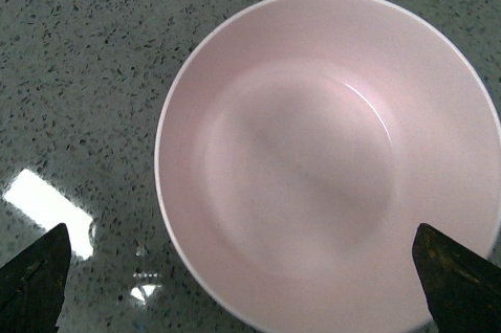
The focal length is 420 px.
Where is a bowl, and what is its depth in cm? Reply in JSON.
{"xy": [328, 126], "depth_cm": 18.0}
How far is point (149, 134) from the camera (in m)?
0.179
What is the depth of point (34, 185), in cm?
17.5
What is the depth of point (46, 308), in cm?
8.7
